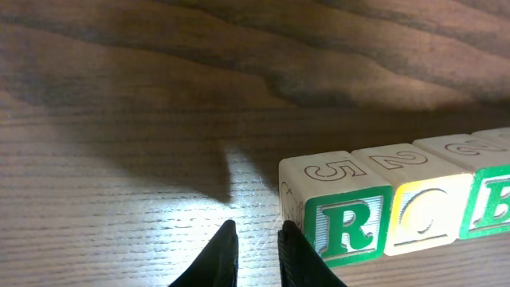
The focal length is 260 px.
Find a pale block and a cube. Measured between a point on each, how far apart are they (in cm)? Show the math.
Pale block: pixel (473, 152), depth: about 9.9 cm
Cube: pixel (335, 194), depth: about 8.0 cm
Offset across the image: about 6.1 cm
Depth offset = 9.9 - 8.0 = 1.9 cm
Straight-line distance = sqrt(offset across the image^2 + depth offset^2) = sqrt(6.1^2 + 1.9^2) = 6.4 cm
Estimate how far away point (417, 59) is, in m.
0.10
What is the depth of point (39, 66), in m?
0.08
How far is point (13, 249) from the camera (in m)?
0.10
